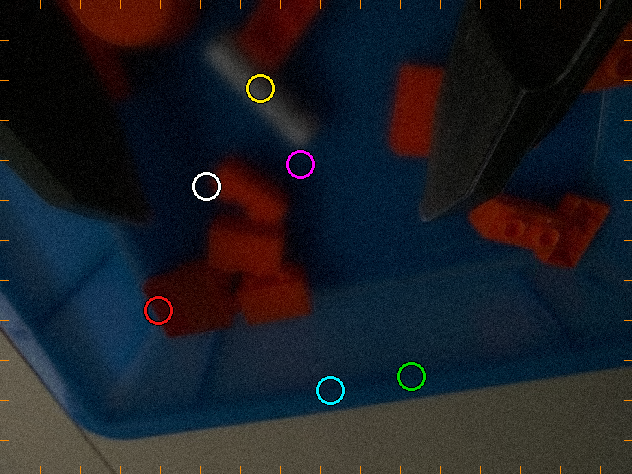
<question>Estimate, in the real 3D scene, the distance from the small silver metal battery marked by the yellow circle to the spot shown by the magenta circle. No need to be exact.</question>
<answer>Looks like 38 millimeters.</answer>
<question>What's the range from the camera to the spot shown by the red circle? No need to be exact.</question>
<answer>That's 181 millimeters.</answer>
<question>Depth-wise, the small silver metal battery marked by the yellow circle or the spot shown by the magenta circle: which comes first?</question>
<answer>It looks like the small silver metal battery marked by the yellow circle is nearer.</answer>
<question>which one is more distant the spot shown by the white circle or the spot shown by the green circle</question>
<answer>The farther one is the spot shown by the white circle.</answer>
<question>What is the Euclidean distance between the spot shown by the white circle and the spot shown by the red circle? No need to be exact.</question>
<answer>Somewhere around 63 millimeters.</answer>
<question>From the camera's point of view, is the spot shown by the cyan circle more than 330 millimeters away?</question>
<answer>no</answer>
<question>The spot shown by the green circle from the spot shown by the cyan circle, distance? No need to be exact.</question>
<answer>Around 32 millimeters.</answer>
